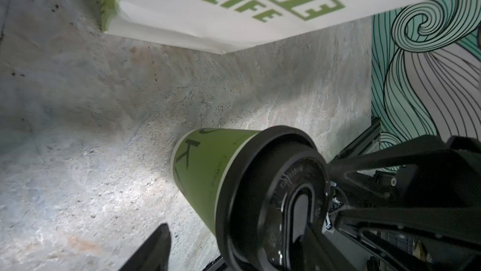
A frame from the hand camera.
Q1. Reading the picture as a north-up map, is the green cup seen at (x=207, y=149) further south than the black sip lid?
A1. No

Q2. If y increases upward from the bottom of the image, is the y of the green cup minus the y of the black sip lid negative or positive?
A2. Positive

